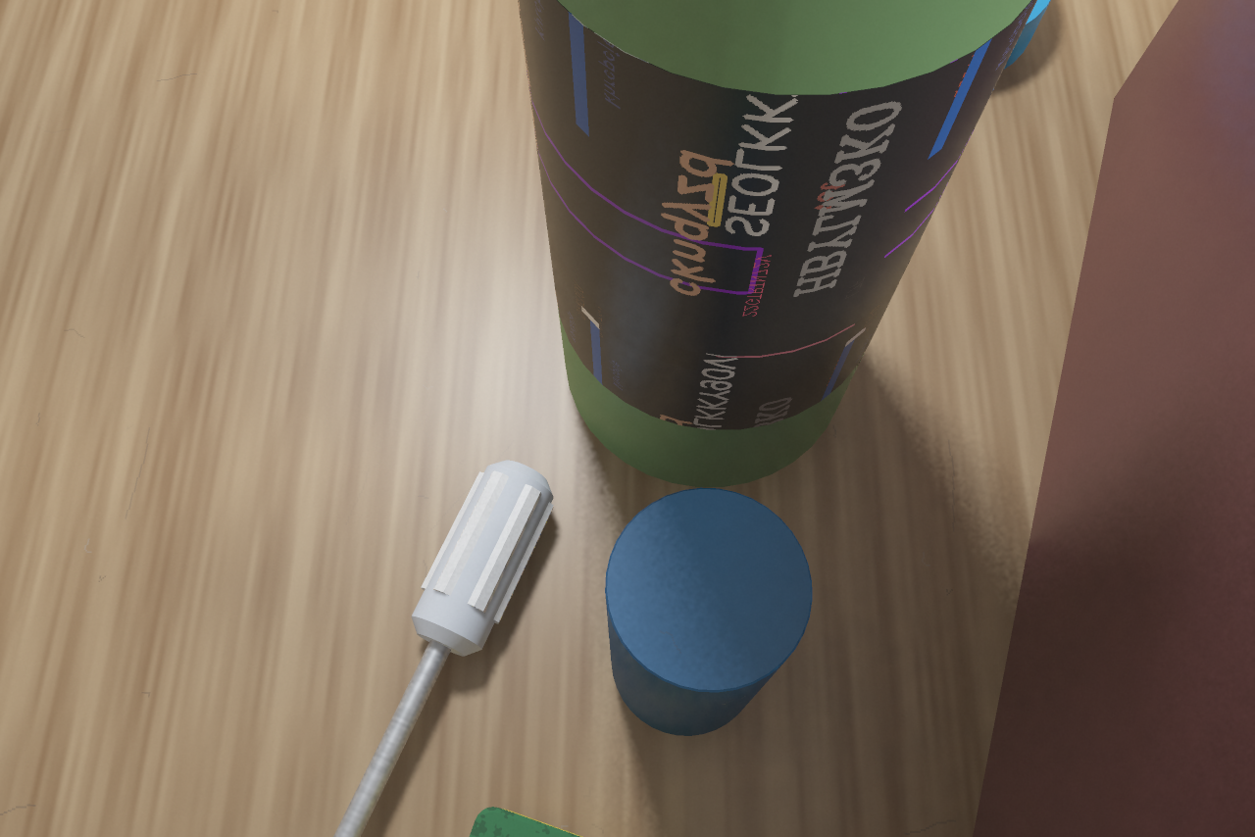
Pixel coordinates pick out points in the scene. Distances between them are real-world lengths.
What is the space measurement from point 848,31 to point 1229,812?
111 mm

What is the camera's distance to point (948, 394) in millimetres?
273

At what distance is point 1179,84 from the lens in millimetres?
251

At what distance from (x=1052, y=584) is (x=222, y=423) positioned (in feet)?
0.687

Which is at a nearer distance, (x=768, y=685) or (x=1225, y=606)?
(x=1225, y=606)

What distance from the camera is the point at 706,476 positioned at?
25.6cm

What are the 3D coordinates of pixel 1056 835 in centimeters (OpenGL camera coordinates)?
(7.8, -7.6, -18.7)

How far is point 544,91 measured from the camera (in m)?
0.154

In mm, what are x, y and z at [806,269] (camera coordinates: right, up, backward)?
(29, 24, -164)

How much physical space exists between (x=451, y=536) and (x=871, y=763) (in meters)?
0.112

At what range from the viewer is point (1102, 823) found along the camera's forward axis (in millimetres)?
170

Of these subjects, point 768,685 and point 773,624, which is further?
point 768,685

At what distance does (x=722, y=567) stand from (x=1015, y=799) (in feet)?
0.298

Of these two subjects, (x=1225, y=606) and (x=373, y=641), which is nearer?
(x=1225, y=606)

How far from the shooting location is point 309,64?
316 millimetres

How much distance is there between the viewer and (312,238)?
0.292 meters

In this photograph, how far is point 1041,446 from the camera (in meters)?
0.268

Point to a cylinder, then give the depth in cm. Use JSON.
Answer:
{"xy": [703, 607], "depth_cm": 17.4}
